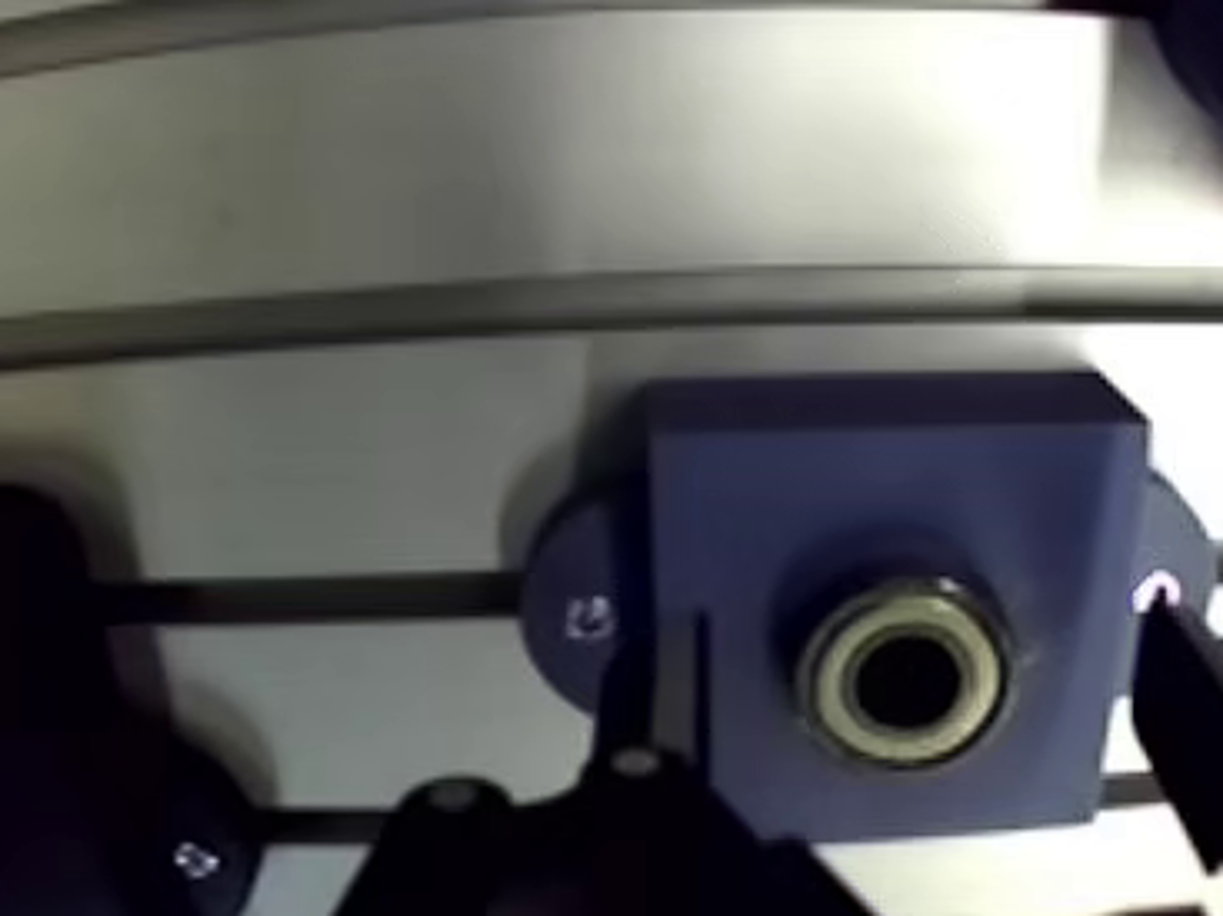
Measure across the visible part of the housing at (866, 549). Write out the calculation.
Actual size: about 7.8 cm
Endpoints: (864, 373), (871, 840)
Size in pixels = sqrt((871 - 864)^2 + (840 - 373)^2) = 467 px
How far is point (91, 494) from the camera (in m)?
0.207
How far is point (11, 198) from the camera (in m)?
0.183
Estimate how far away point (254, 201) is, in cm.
18.6
